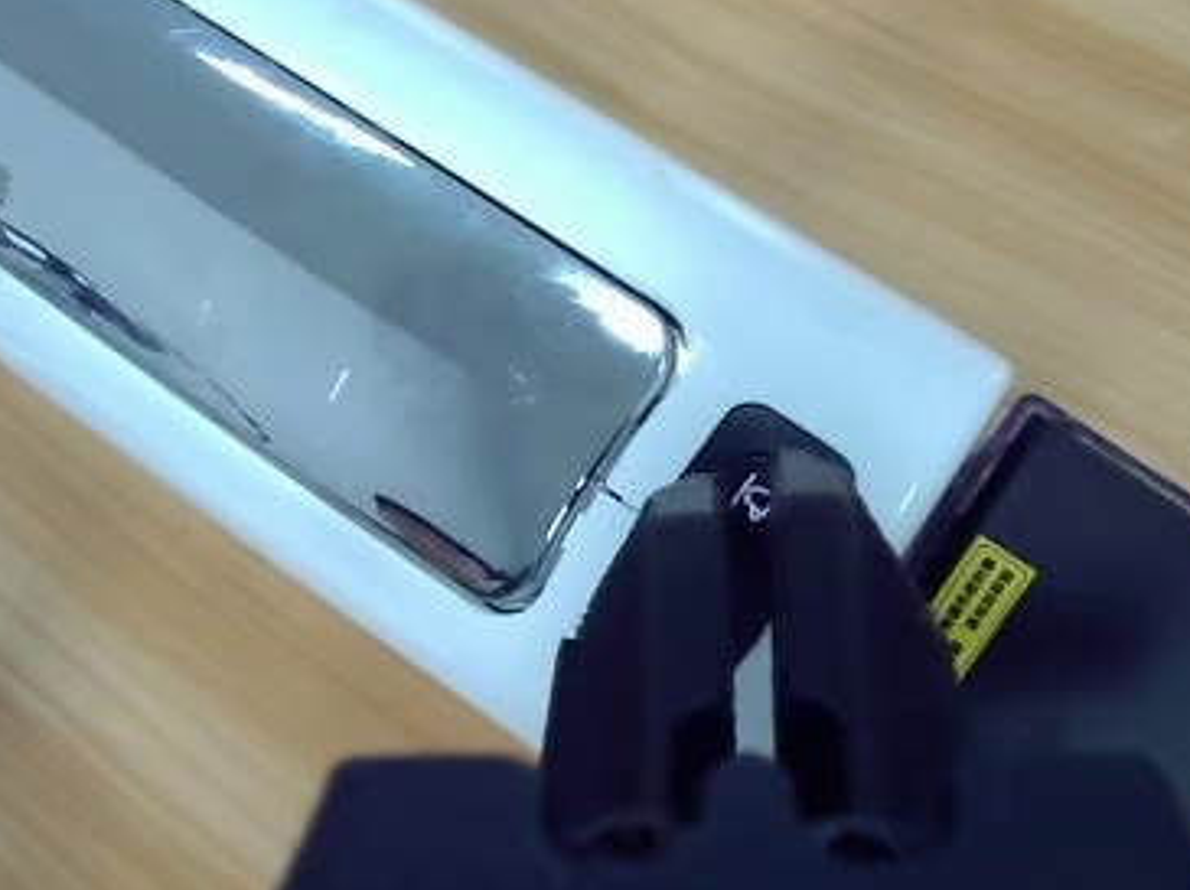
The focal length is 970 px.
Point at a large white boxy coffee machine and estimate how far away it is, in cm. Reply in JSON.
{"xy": [360, 285], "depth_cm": 13.7}
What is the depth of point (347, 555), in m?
0.149
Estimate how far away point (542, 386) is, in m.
0.132
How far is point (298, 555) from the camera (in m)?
0.156
